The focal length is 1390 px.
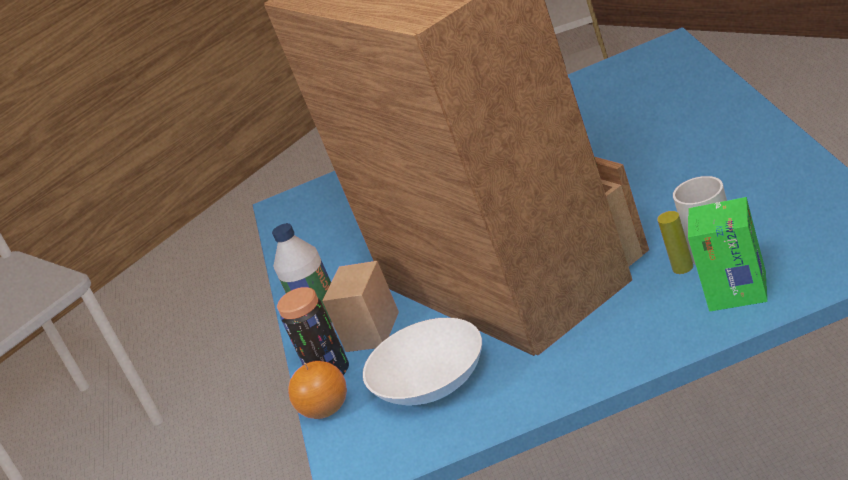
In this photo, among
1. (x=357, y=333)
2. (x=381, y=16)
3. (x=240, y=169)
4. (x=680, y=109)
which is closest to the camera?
(x=381, y=16)

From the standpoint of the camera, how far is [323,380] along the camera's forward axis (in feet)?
6.03

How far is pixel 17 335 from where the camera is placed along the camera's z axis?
3278mm

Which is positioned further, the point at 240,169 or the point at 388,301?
the point at 240,169

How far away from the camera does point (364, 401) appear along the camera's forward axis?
1878 mm

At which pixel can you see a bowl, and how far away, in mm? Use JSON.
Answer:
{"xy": [423, 361], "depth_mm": 1901}

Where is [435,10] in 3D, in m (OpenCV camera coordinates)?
(0.014, -0.272, 1.646)

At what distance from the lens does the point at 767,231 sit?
189.4 centimetres

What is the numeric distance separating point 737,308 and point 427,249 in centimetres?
42.4

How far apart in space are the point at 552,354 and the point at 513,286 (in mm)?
115

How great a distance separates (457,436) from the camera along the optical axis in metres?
1.75

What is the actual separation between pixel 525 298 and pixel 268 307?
2199 millimetres

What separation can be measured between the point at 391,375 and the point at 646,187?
508 mm

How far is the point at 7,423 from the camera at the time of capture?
386.4 centimetres

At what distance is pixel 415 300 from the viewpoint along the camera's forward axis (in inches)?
80.46

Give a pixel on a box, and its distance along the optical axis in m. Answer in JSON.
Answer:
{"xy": [361, 306], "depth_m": 1.937}

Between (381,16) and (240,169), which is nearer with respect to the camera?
(381,16)

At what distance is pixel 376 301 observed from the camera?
1967mm

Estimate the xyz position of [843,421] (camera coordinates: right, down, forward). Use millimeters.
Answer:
(836, 362, 2770)
